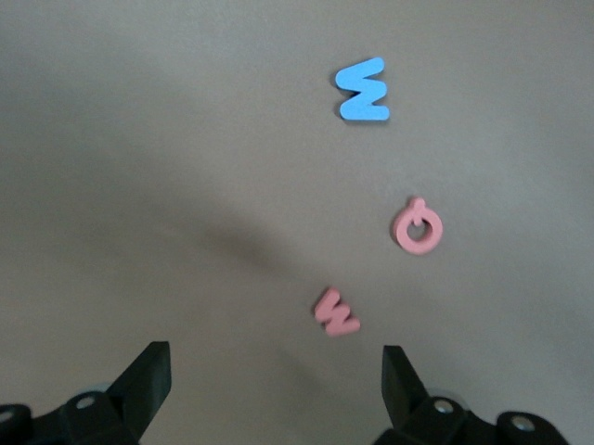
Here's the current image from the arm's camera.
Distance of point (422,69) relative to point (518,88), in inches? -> 2.6
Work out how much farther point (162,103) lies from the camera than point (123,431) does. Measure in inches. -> 5.8
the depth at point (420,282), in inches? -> 10.4
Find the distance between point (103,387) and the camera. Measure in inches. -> 10.7
